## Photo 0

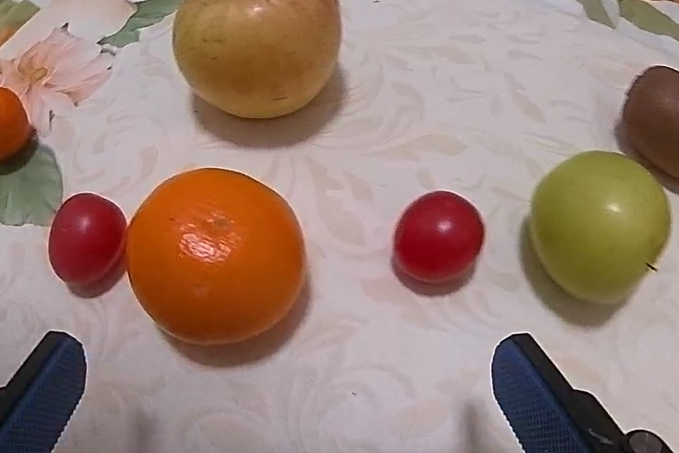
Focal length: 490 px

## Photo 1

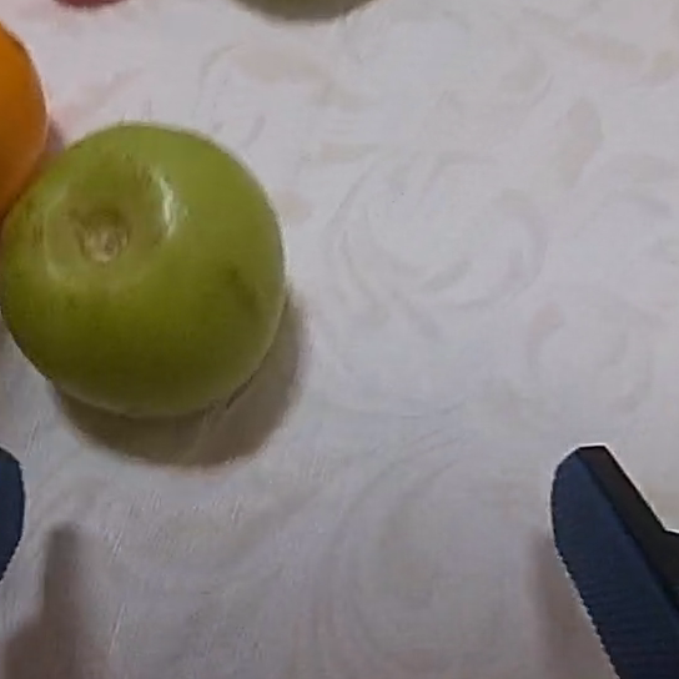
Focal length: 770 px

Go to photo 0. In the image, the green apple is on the right.
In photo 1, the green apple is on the left.
